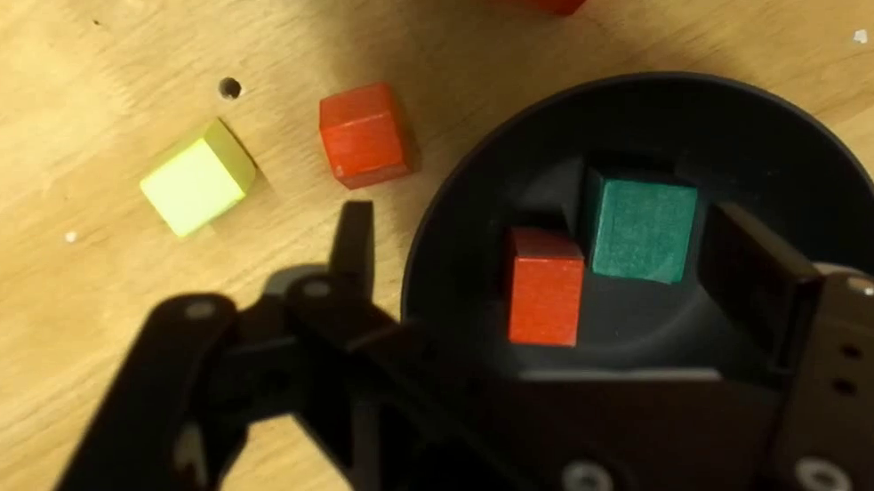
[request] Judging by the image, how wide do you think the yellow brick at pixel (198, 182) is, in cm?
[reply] 4.2 centimeters
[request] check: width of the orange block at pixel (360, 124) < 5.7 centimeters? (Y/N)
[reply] Y
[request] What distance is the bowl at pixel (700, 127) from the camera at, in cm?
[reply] 24.7 centimeters
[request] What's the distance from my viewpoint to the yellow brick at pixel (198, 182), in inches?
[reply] 10.1 inches
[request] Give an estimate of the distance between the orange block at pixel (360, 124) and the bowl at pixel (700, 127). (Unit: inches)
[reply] 5.0 inches
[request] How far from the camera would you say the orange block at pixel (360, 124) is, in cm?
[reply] 24.4 centimeters
